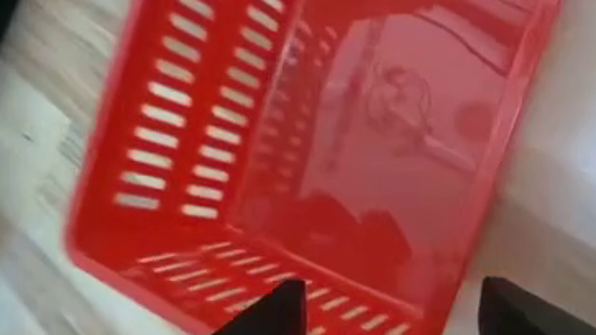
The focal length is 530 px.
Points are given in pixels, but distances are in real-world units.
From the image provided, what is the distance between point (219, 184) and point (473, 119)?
0.311ft

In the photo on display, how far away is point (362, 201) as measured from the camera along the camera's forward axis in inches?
6.97

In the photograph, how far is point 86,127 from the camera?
0.851ft

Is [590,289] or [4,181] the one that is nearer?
[590,289]

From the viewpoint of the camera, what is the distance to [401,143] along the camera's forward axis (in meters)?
0.173

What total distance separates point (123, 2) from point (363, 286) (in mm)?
178

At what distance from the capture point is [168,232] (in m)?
0.185

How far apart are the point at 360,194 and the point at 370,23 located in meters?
0.060

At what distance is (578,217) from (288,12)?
0.125 metres

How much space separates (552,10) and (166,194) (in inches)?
5.19

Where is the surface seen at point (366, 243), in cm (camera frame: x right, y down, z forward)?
(2.3, 2.6, 17.4)

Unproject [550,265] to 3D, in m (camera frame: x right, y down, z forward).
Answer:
(0.073, 0.028, 0.144)

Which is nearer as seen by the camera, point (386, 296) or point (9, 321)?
point (386, 296)

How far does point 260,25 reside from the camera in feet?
0.648

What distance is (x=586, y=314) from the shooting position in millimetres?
137

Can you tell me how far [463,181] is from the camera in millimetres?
160

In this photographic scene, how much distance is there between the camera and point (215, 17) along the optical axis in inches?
7.28

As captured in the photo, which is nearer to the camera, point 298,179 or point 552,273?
point 552,273

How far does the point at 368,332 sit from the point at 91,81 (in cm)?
18.7

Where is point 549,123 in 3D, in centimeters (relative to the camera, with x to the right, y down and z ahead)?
(7.5, -1.3, 15.1)

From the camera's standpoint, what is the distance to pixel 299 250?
0.187m

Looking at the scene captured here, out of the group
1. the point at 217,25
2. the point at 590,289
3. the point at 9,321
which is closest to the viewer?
the point at 590,289

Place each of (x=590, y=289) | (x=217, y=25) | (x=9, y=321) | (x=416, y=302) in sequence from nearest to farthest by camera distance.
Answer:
(x=590, y=289)
(x=416, y=302)
(x=217, y=25)
(x=9, y=321)
